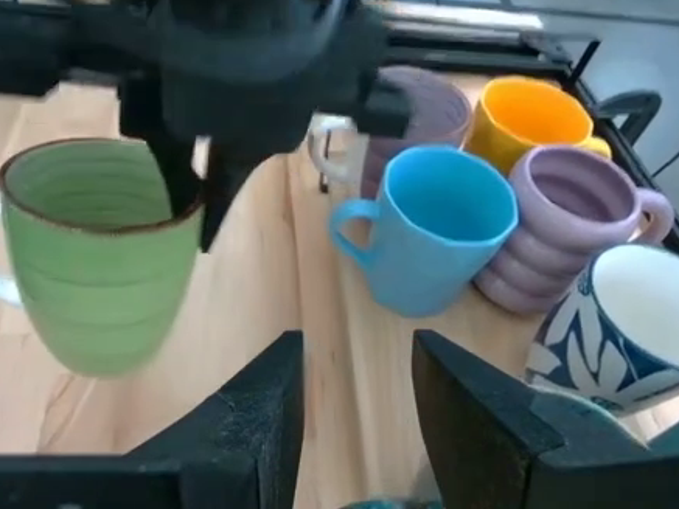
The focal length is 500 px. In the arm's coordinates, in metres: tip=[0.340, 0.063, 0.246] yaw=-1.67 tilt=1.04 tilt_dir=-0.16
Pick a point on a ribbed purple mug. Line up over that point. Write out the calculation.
Ribbed purple mug: pixel (574, 221)
Where the gripper would land: below the picture
Offset right in the picture ≈ 0.161 m
Offset up in the picture ≈ 0.160 m
Picture right, in the arm's axes = (cos(yaw), sin(yaw)) = (cos(-1.67), sin(-1.67)) = (-0.099, -0.995)
Picture up, in the arm's axes = (-sin(yaw), cos(yaw)) = (0.995, -0.099)
Move = offset right * picture right + offset up * picture up = 0.161 * (-0.099, -0.995) + 0.160 * (0.995, -0.099) = (0.143, -0.176) m
Goal = tip + move = (0.340, 0.063) + (0.143, -0.176) = (0.483, -0.113) m
Distance to move = sqrt(0.143^2 + (-0.176)^2) = 0.227 m
Lined up before the move (within 0.02 m)? 0.227 >= 0.02, so no
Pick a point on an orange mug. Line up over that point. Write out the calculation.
Orange mug: pixel (530, 118)
Where the gripper would land: below the picture
Offset right in the picture ≈ 0.180 m
Offset up in the picture ≈ 0.298 m
Picture right, in the arm's axes = (cos(yaw), sin(yaw)) = (cos(-1.67), sin(-1.67)) = (-0.099, -0.995)
Picture up, in the arm's axes = (-sin(yaw), cos(yaw)) = (0.995, -0.099)
Move = offset right * picture right + offset up * picture up = 0.180 * (-0.099, -0.995) + 0.298 * (0.995, -0.099) = (0.279, -0.209) m
Goal = tip + move = (0.340, 0.063) + (0.279, -0.209) = (0.619, -0.146) m
Distance to move = sqrt(0.279^2 + (-0.209)^2) = 0.349 m
Lined up before the move (within 0.02 m)? 0.349 >= 0.02, so no
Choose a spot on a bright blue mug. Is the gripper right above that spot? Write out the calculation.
Bright blue mug: pixel (446, 225)
Where the gripper would land: below the picture
Offset right in the picture ≈ 0.102 m
Offset up in the picture ≈ 0.196 m
Picture right, in the arm's axes = (cos(yaw), sin(yaw)) = (cos(-1.67), sin(-1.67)) = (-0.099, -0.995)
Picture up, in the arm's axes = (-sin(yaw), cos(yaw)) = (0.995, -0.099)
Move = offset right * picture right + offset up * picture up = 0.102 * (-0.099, -0.995) + 0.196 * (0.995, -0.099) = (0.185, -0.121) m
Goal = tip + move = (0.340, 0.063) + (0.185, -0.121) = (0.525, -0.058) m
Distance to move = sqrt(0.185^2 + (-0.121)^2) = 0.221 m
Lined up (within 0.02 m)? 0.221 >= 0.02, so no
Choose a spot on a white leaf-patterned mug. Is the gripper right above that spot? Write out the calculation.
White leaf-patterned mug: pixel (653, 322)
Where the gripper would land: below the picture
Offset right in the picture ≈ 0.185 m
Offset up in the picture ≈ 0.091 m
Picture right, in the arm's axes = (cos(yaw), sin(yaw)) = (cos(-1.67), sin(-1.67)) = (-0.099, -0.995)
Picture up, in the arm's axes = (-sin(yaw), cos(yaw)) = (0.995, -0.099)
Move = offset right * picture right + offset up * picture up = 0.185 * (-0.099, -0.995) + 0.091 * (0.995, -0.099) = (0.072, -0.193) m
Goal = tip + move = (0.340, 0.063) + (0.072, -0.193) = (0.412, -0.130) m
Distance to move = sqrt(0.072^2 + (-0.193)^2) = 0.206 m
Lined up (within 0.02 m)? 0.206 >= 0.02, so no
